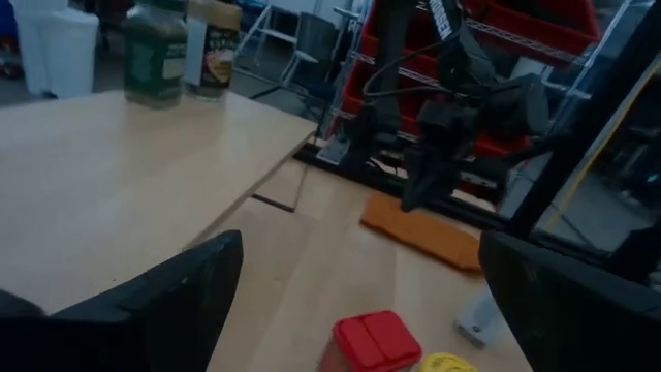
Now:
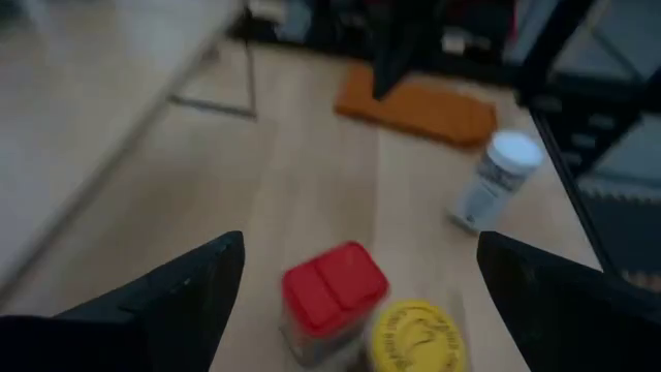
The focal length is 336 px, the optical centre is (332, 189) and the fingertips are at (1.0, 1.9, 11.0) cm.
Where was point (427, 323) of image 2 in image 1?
[461, 371]
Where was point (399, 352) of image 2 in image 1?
out of view
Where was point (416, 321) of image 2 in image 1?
[453, 368]
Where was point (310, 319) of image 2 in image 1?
[360, 360]
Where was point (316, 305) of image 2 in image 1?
[364, 350]
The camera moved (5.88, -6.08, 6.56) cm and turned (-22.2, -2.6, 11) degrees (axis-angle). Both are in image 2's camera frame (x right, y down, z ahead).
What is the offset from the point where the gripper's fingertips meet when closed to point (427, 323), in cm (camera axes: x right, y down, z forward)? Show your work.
Match in image 1: (461, 371)
Lens distortion: small
Corrected for the turn = (461, 371) rotated by (22.2, 2.6, -11) degrees = (482, 203)
Disparity in y = 203 - 323 = -120 px
Pixels from centre = 203 - 189 = 14 px
Depth = (focal length * move down - pixels from centre * move ahead) / disparity = (336 * (-6.08) - 14 * 6.56) / (-120) = (-2042.88 - 91.84) / (-120) = -2134.72 / (-120) = 17.8 cm
Right of the camera = (x - centre x) * depth / focal length = (427 - 332) * 17.8 / 336 = 5.0 cm
Down from the camera = (y - centre y) * depth / focal length = (323 - 189) * 17.8 / 336 = 7.1 cm
From the fingertips = (right, down, depth) - fingertips = (5.0, 7.1, 17.8) - (1.0, 1.9, 11.0) = (4.0, 5.2, 6.8) cm
Between the fingers? no
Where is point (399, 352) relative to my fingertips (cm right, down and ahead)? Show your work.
Match in image 1: out of view, so can't triangulate
Depth: about 16.6 cm
Right of the camera = (x - centre x) * depth / focal length = (399 - 332) * 16.6 / 336 = 3.3 cm
Down from the camera = (y - centre y) * depth / focal length = (352 - 189) * 16.6 / 336 = 8.1 cm
From the fingertips = (right, down, depth) - fingertips = (3.3, 8.1, 16.6) - (1.0, 1.9, 11.0) = (2.3, 6.2, 5.6) cm
Between the fingers? no
